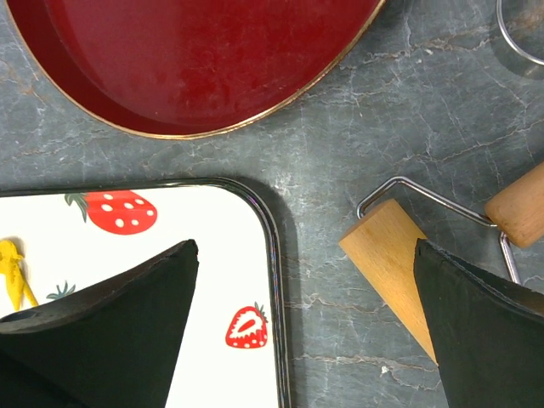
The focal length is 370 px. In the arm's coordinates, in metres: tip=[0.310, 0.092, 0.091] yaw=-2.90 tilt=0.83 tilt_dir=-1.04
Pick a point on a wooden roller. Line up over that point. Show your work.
Wooden roller: at (388, 259)
Going straight down, the gripper lands at: (347, 220)
Error right in the image ≈ 0.029 m
Error up in the image ≈ -0.014 m
Image right, in the arm's axes = (cos(yaw), sin(yaw)) = (cos(-2.90), sin(-2.90)) = (-0.971, -0.239)
Image up, in the arm's axes = (-sin(yaw), cos(yaw)) = (0.239, -0.971)
Move = error right × image right + error up × image up = 0.029 × (-0.971, -0.239) + (-0.014) × (0.239, -0.971) = (-0.032, 0.007) m
Target = tip + move = (0.310, 0.092) + (-0.032, 0.007) = (0.278, 0.099) m
Distance to move = √((-0.032)² + 0.007²) = 0.033 m
Lined up already (within 0.02 m)? 0.033 ≥ 0.02, so no
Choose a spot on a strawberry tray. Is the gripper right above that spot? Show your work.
Strawberry tray: at (222, 256)
Going straight down, the gripper lands at: (347, 220)
Error right in the image ≈ -0.087 m
Error up in the image ≈ -0.029 m
Image right, in the arm's axes = (cos(yaw), sin(yaw)) = (cos(-2.90), sin(-2.90)) = (-0.971, -0.239)
Image up, in the arm's axes = (-sin(yaw), cos(yaw)) = (0.239, -0.971)
Move = error right × image right + error up × image up = -0.087 × (-0.971, -0.239) + (-0.029) × (0.239, -0.971) = (0.078, 0.049) m
Target = tip + move = (0.310, 0.092) + (0.078, 0.049) = (0.388, 0.141) m
Distance to move = √(0.078² + 0.049²) = 0.092 m
Lined up (within 0.02 m)? 0.092 ≥ 0.02, so no
